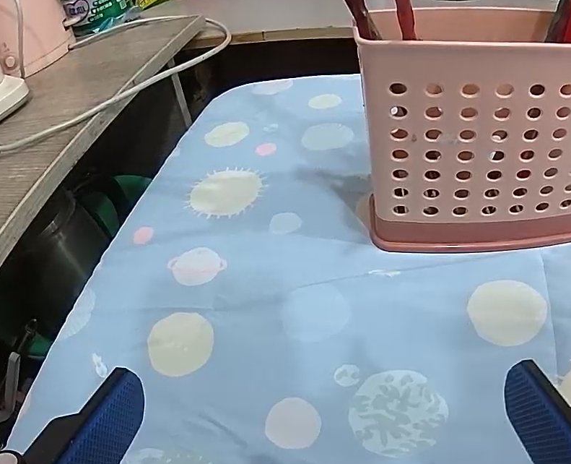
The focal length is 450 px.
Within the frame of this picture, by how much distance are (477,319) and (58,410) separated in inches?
10.76

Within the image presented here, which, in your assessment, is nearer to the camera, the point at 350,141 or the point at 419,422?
the point at 419,422

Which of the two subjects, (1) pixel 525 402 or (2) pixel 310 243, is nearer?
(1) pixel 525 402

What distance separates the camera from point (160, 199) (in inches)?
15.08

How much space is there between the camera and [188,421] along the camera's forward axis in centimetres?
23.3

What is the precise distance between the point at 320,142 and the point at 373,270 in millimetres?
161

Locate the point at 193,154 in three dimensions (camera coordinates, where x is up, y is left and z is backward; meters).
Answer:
(0.076, 0.091, -0.427)

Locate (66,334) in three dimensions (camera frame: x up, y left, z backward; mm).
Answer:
(-74, 162, -292)

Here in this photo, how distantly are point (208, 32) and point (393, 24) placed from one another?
0.401 m

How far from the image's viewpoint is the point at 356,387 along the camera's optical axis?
0.231 metres

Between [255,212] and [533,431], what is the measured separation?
0.281 m

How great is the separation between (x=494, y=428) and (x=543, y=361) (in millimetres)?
52

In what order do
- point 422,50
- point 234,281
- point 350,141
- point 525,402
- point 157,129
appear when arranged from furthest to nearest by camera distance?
point 157,129, point 350,141, point 234,281, point 422,50, point 525,402

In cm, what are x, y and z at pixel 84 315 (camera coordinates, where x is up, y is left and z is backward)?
(-6.1, 15.0, -30.2)

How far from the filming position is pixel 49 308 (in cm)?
51.0

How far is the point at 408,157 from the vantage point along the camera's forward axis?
24.6 centimetres

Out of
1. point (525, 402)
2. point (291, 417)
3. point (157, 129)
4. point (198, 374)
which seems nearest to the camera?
point (525, 402)

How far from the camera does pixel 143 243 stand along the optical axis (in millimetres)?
345

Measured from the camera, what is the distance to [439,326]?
0.247m

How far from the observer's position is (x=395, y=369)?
234 mm

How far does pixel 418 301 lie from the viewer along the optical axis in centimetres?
26.3

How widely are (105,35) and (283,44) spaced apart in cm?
27.1

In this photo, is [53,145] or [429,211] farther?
[53,145]
